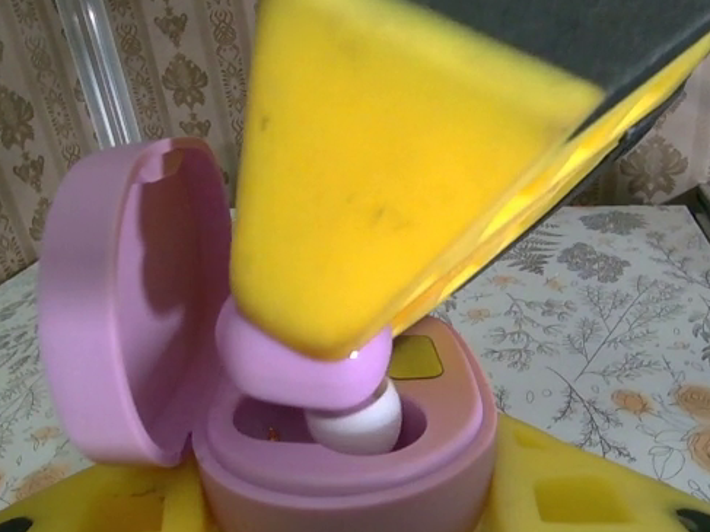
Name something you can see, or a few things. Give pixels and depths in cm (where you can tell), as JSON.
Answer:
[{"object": "pink oval plastic case", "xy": [126, 315]}, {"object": "tiny pink earbud", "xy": [309, 370], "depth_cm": 6.3}, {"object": "open pink charging case", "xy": [352, 490], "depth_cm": 5.9}]

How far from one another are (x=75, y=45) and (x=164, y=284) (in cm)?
76.5

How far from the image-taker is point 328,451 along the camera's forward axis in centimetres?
6.3

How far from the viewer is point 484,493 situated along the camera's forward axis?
6.9cm

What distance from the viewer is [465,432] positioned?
0.216ft

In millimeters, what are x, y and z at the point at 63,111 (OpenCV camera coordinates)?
(-374, -198, 708)

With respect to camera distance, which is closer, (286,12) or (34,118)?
(286,12)

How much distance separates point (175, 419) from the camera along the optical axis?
7.6 cm

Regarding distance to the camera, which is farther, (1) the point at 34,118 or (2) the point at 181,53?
(2) the point at 181,53

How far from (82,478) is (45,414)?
393 millimetres

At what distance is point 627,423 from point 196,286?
31.5cm

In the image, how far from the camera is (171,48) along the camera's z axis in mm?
714

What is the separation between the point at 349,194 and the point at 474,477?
0.116ft

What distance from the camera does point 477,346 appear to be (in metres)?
0.42

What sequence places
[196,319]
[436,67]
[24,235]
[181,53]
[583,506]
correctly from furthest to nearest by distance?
[181,53] → [24,235] → [196,319] → [583,506] → [436,67]

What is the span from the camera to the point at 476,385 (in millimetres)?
76

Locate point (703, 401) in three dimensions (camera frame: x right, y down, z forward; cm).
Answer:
(20.9, 8.1, 34.6)

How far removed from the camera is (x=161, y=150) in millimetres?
74
